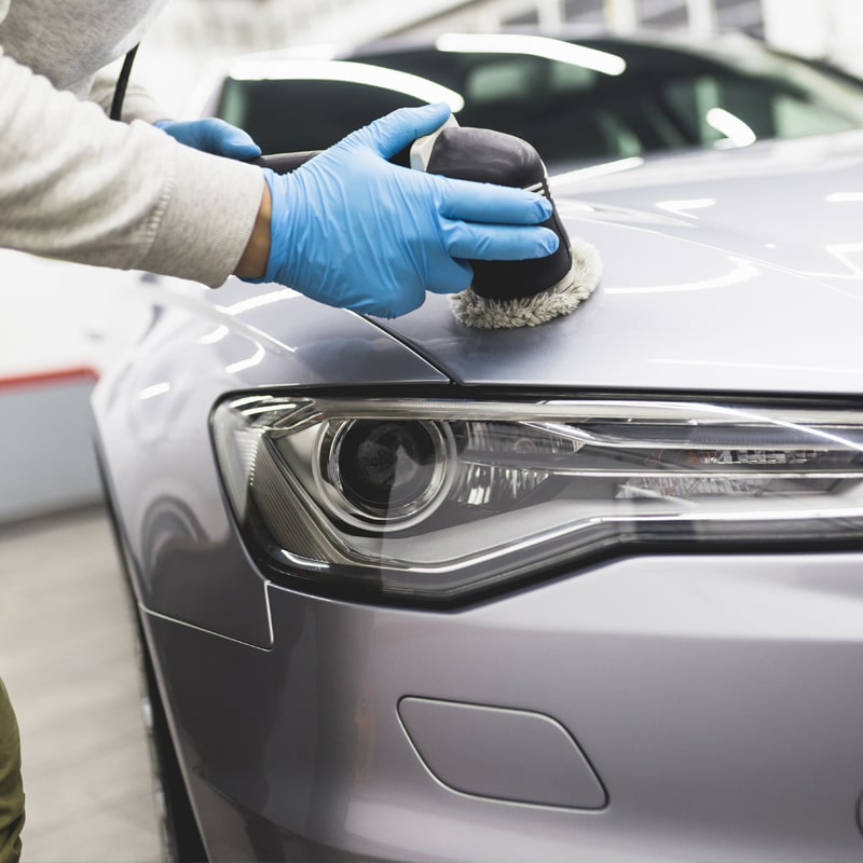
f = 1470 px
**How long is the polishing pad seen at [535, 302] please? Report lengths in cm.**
About 9.5 cm.

